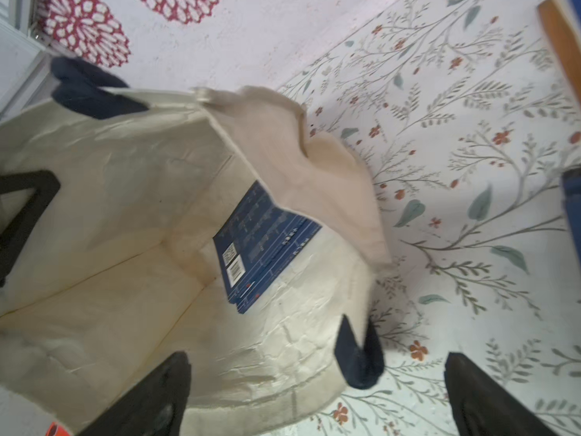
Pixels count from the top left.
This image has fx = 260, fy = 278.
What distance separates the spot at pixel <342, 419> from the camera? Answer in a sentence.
The depth of the spot at pixel <342, 419> is 224 millimetres.

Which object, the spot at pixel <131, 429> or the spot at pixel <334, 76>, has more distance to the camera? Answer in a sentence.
Given the spot at pixel <131, 429> and the spot at pixel <334, 76>, the farther one from the lens is the spot at pixel <334, 76>.

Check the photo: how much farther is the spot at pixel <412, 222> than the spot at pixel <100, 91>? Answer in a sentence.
Taking the spot at pixel <100, 91> as the reference, the spot at pixel <412, 222> is farther away by 75 millimetres.

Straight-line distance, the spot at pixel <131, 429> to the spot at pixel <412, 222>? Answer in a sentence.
Going straight from the spot at pixel <131, 429> to the spot at pixel <412, 222> covers 239 millimetres.

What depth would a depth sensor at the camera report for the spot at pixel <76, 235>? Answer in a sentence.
The z-distance from the camera to the spot at pixel <76, 235> is 274 millimetres.

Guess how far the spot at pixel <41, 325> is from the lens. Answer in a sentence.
The spot at pixel <41, 325> lies at roughly 263 millimetres from the camera.

